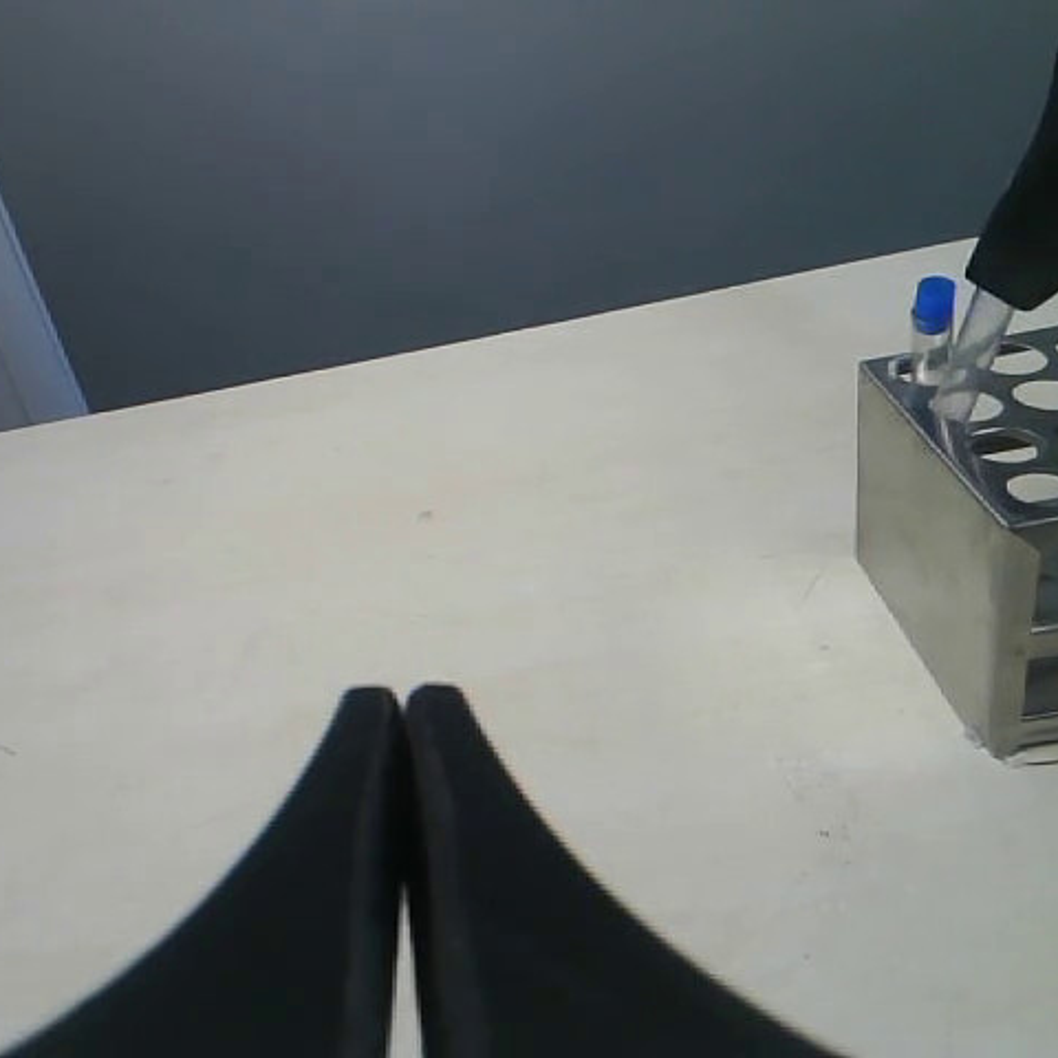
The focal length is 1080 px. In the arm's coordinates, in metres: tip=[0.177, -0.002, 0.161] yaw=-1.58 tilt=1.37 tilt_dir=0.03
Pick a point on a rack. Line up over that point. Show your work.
Rack: pixel (933, 532)
Where the gripper would land: below the picture
Offset right in the picture ≈ 0.154 m
Offset up in the picture ≈ 0.213 m
Picture right, in the arm's axes = (cos(yaw), sin(yaw)) = (cos(-1.58), sin(-1.58)) = (-0.009, -1.000)
Picture up, in the arm's axes = (-sin(yaw), cos(yaw)) = (1.000, -0.009)
Move = offset right × picture right + offset up × picture up = 0.154 × (-0.009, -1.000) + 0.213 × (1.000, -0.009) = (0.212, -0.156) m
New position = tip + move = (0.177, -0.002) + (0.212, -0.156) = (0.389, -0.158) m
Length of the move = √(0.212² + (-0.156)²) = 0.263 m
Lined up before moving (within 0.02 m)? 0.263 ≥ 0.02, so no
